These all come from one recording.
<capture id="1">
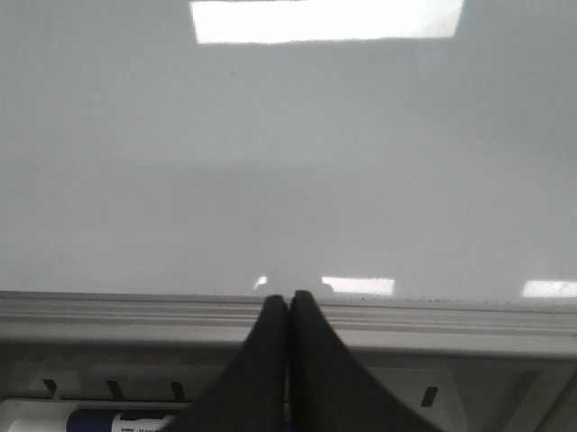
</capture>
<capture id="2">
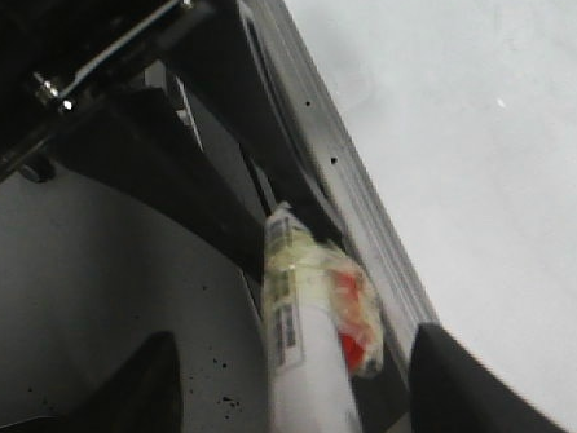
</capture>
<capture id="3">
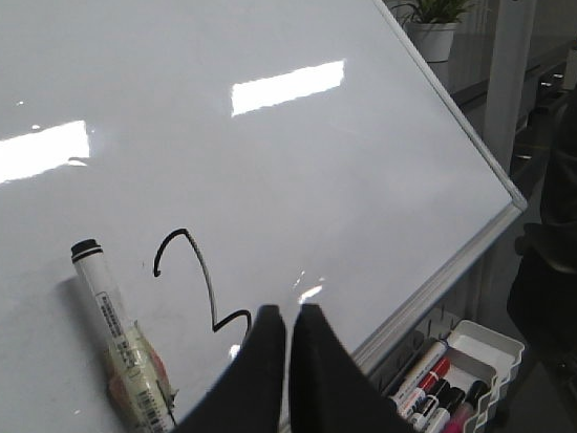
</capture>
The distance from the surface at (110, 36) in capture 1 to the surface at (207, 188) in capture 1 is 7.5 cm.
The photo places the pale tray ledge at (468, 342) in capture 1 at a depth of 16.8 cm.
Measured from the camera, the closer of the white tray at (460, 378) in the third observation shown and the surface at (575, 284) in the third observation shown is the white tray at (460, 378) in the third observation shown.
